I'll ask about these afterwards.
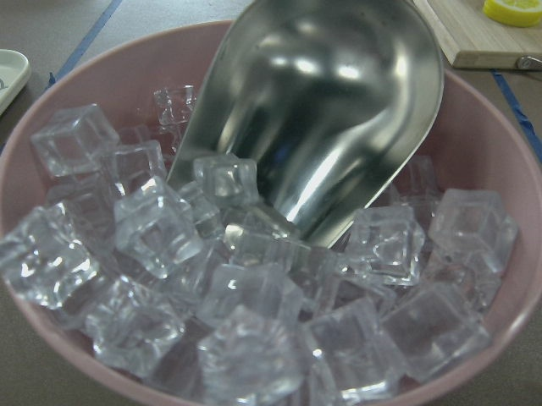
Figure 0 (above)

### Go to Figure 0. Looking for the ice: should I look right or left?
left

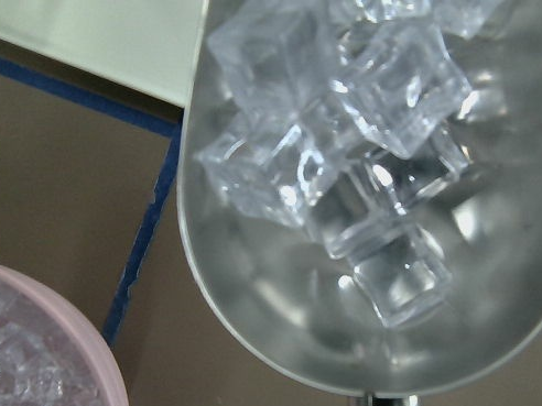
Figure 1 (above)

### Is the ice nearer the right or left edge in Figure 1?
right

